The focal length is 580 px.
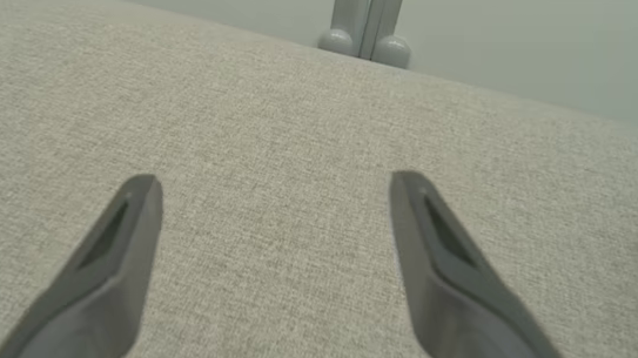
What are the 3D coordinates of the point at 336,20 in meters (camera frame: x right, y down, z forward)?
(0.018, -0.161, 0.584)

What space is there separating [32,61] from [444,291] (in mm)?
237

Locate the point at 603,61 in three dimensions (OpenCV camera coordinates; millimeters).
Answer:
(263, -110, 561)

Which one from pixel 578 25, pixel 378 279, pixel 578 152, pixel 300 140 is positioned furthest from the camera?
pixel 578 25

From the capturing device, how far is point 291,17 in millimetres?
588

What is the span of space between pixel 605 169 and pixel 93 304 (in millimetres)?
250

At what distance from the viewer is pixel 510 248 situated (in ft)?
0.72

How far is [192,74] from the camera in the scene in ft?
0.89

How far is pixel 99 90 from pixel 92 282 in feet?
0.61

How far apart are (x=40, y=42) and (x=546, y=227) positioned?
0.796 ft

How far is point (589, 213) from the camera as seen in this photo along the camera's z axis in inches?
9.63

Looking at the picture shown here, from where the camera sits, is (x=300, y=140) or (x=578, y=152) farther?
(x=578, y=152)

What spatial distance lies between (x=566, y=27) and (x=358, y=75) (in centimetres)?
33.4

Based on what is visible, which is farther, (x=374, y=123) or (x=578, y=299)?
(x=374, y=123)

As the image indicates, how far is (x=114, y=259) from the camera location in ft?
0.27

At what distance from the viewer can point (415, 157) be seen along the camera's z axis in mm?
250

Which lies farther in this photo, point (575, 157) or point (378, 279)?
point (575, 157)

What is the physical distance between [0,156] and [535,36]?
496mm

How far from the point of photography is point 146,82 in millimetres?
258

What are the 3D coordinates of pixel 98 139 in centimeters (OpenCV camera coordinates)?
(-8.7, -1.6, 22.0)

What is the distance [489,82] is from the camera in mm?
600

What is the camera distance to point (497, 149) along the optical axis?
26.8cm

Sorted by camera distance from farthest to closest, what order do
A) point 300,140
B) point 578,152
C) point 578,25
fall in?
point 578,25, point 578,152, point 300,140
